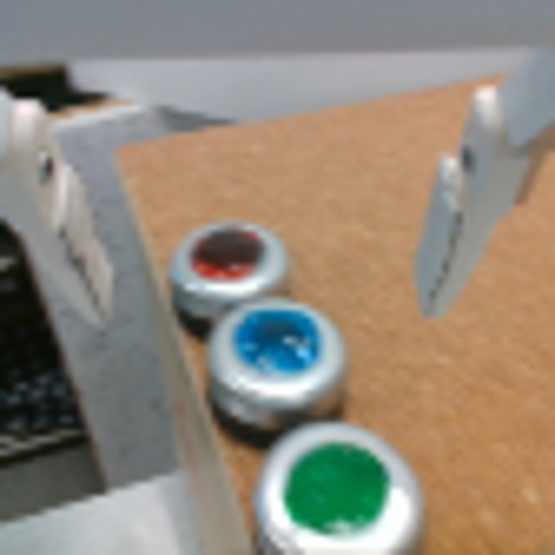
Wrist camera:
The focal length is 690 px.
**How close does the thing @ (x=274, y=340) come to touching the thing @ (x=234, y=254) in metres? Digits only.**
0.036

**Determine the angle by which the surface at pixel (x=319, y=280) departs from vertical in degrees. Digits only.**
90

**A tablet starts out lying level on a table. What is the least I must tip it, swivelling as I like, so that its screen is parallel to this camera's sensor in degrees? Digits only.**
49

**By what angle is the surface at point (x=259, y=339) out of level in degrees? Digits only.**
19

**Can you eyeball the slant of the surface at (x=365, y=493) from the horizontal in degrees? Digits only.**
9

